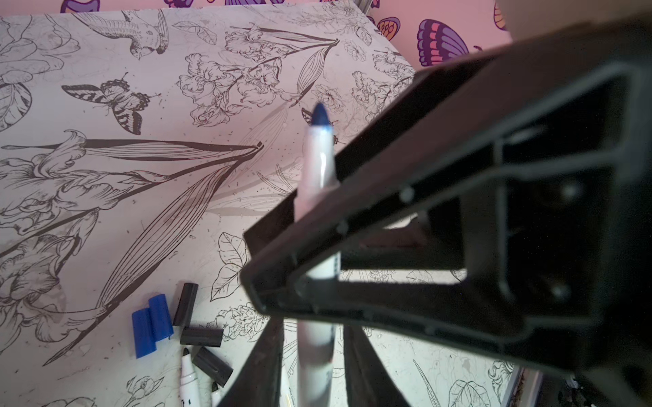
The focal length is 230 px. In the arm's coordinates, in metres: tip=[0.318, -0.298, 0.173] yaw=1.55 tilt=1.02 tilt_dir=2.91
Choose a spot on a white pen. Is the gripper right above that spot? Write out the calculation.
White pen: pixel (188, 390)
Going straight down, the gripper lands at: (311, 330)
Error right in the image ≈ -0.053 m
Error up in the image ≈ -0.036 m
Image right, in the arm's axes = (cos(yaw), sin(yaw)) = (cos(1.55), sin(1.55)) = (0.021, 1.000)
Image up, in the arm's axes = (-sin(yaw), cos(yaw)) = (-1.000, 0.021)
Move = error right · image right + error up · image up = -0.053 · (0.021, 1.000) + (-0.036) · (-1.000, 0.021) = (0.035, -0.054) m
New position = tip + move = (0.318, -0.298) + (0.035, -0.054) = (0.353, -0.352) m
Distance to move = √(0.035² + (-0.054)²) = 0.064 m
Lined up (within 0.02 m)? 0.064 ≥ 0.02, so no
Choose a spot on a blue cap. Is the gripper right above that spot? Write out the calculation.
Blue cap: pixel (161, 321)
Going straight down, the gripper lands at: (311, 330)
Error right in the image ≈ -0.086 m
Error up in the image ≈ 0.011 m
Image right, in the arm's axes = (cos(yaw), sin(yaw)) = (cos(1.55), sin(1.55)) = (0.021, 1.000)
Image up, in the arm's axes = (-sin(yaw), cos(yaw)) = (-1.000, 0.021)
Move = error right · image right + error up · image up = -0.086 · (0.021, 1.000) + 0.011 · (-1.000, 0.021) = (-0.013, -0.086) m
New position = tip + move = (0.318, -0.298) + (-0.013, -0.086) = (0.305, -0.384) m
Distance to move = √((-0.013)² + (-0.086)²) = 0.087 m
Lined up (within 0.02 m)? 0.087 ≥ 0.02, so no
